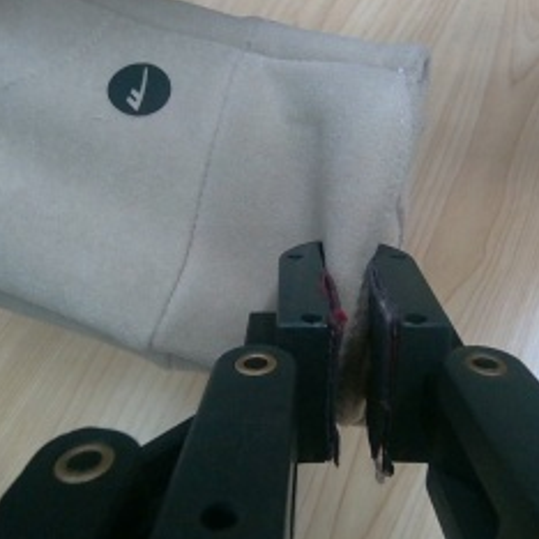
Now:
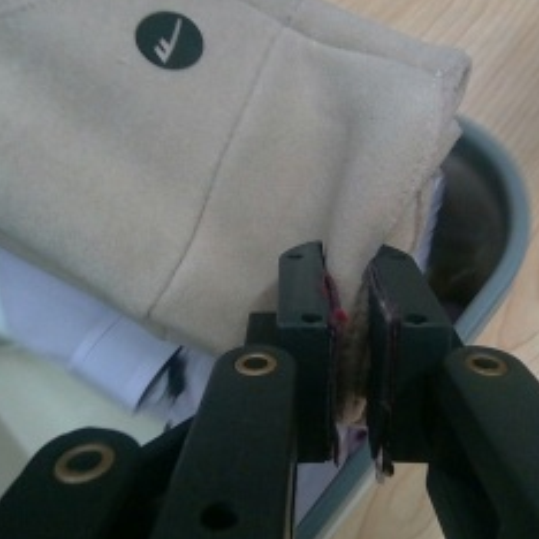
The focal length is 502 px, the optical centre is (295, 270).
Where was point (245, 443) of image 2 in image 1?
on the gripper
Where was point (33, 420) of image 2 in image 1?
out of view
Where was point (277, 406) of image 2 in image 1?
on the gripper
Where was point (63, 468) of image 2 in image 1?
on the gripper
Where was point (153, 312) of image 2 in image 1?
moved
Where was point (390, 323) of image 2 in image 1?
on the gripper
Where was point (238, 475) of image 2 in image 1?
on the gripper
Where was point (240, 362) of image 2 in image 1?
on the gripper
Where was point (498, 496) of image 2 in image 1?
on the gripper
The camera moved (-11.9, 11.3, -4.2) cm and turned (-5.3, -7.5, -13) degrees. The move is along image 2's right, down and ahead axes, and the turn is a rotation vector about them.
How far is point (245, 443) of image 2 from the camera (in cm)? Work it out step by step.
In image 1: it moves with the camera, so can't triangulate
Depth ≈ 5.7 cm
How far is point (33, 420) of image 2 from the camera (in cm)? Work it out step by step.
In image 1: out of view, so can't triangulate
Depth ≈ 22.7 cm
